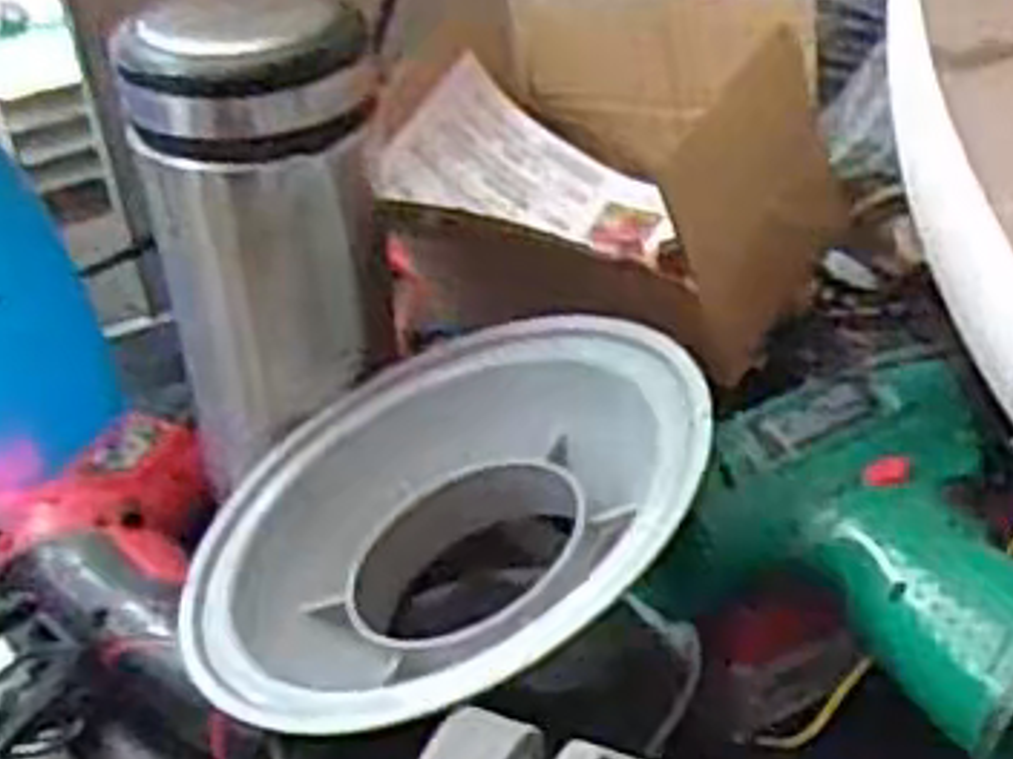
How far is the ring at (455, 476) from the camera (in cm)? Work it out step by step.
Endpoints: (190, 680), (696, 362)
True size ≈ 16.8 cm
Apparent size = √((696 − 190)² + (680 − 362)²) = 598 px
Focal length ≈ 1650 px
Distance from the camera = focal length × true size / apparent size = 1650 × 16.8 / 598 = 46.4 cm
